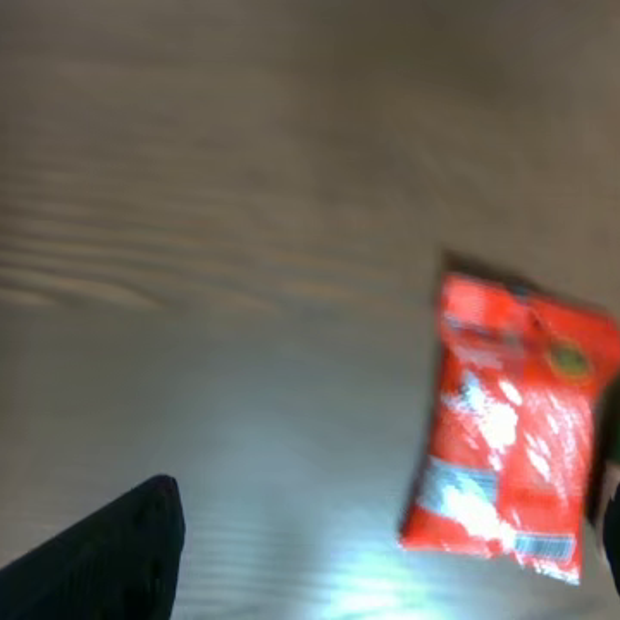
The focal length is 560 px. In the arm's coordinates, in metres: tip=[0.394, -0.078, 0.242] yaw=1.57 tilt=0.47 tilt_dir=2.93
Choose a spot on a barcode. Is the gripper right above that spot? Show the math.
Barcode: at (551, 548)
Where the gripper would land: (344, 368)
Error right in the image ≈ 0.121 m
Error up in the image ≈ -0.103 m
Image right, in the arm's axes = (cos(yaw), sin(yaw)) = (cos(1.57), sin(1.57)) = (0.001, 1.000)
Image up, in the arm's axes = (-sin(yaw), cos(yaw)) = (-1.000, 0.001)
Move = error right × image right + error up × image up = 0.121 × (0.001, 1.000) + (-0.103) × (-1.000, 0.001) = (0.103, 0.121) m
Target = tip + move = (0.394, -0.078) + (0.103, 0.121) = (0.497, 0.043) m
Distance to move = √(0.103² + 0.121²) = 0.159 m
Lined up (within 0.02 m)? 0.159 ≥ 0.02, so no
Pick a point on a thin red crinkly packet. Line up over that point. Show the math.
Thin red crinkly packet: at (533, 350)
Where the gripper would land: (344, 368)
Error right in the image ≈ 0.107 m
Error up in the image ≈ 0.013 m
Image right, in the arm's axes = (cos(yaw), sin(yaw)) = (cos(1.57), sin(1.57)) = (0.001, 1.000)
Image up, in the arm's axes = (-sin(yaw), cos(yaw)) = (-1.000, 0.001)
Move = error right × image right + error up × image up = 0.107 × (0.001, 1.000) + 0.013 × (-1.000, 0.001) = (-0.013, 0.107) m
Target = tip + move = (0.394, -0.078) + (-0.013, 0.107) = (0.381, 0.029) m
Distance to move = √((-0.013)² + 0.107²) = 0.108 m
Lined up to begin with (within 0.02 m)? 0.108 ≥ 0.02, so no
